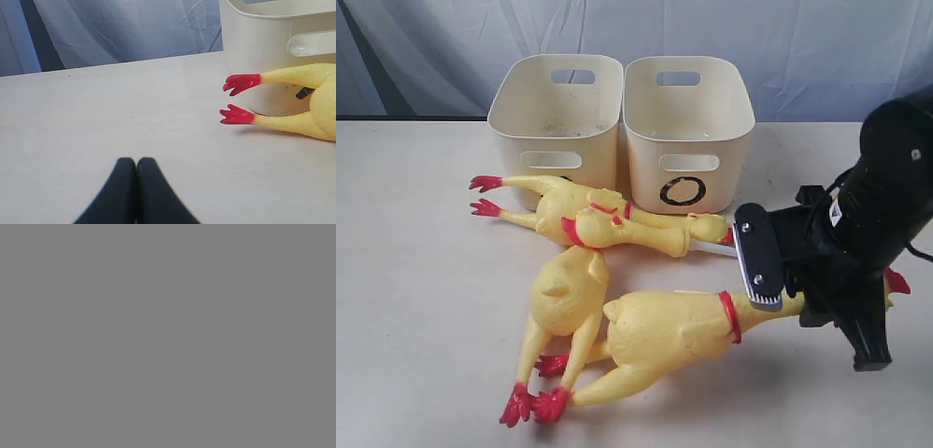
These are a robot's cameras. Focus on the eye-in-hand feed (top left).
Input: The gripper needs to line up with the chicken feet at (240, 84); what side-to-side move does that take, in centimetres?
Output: About 12.5cm right, I think.
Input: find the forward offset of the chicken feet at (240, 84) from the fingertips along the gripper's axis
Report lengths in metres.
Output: Close to 0.287m.
